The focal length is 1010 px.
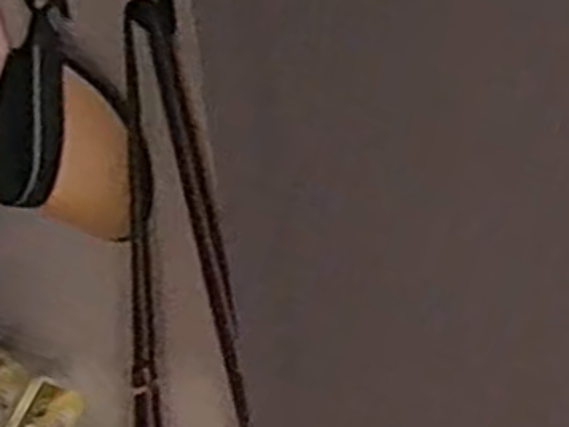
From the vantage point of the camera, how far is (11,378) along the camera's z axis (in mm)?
1554

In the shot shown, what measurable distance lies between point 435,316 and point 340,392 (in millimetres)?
159

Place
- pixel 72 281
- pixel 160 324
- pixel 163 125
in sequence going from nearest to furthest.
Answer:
pixel 163 125
pixel 160 324
pixel 72 281

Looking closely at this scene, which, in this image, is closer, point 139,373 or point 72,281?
point 139,373

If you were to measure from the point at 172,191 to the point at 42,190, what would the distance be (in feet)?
0.532

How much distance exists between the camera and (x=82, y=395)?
157.2cm

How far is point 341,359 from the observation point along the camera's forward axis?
1251 mm

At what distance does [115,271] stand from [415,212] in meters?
0.525

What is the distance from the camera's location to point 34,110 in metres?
1.234

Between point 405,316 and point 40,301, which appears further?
point 40,301

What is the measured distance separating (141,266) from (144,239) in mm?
40

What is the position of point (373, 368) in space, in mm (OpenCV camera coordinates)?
(111, 195, 1249)

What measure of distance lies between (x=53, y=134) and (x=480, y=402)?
615mm

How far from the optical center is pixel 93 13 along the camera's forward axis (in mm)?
1323

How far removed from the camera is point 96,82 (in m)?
1.276

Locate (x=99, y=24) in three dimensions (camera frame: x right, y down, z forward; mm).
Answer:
(-228, -235, 1340)

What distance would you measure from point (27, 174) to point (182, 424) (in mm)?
398

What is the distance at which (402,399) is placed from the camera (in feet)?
4.066

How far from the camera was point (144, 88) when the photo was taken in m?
1.135

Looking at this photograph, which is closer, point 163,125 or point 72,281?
point 163,125

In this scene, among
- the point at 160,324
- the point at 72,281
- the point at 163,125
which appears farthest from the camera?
the point at 72,281

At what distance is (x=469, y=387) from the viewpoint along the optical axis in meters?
1.253

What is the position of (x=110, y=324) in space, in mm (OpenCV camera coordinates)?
(-259, 170, 1564)
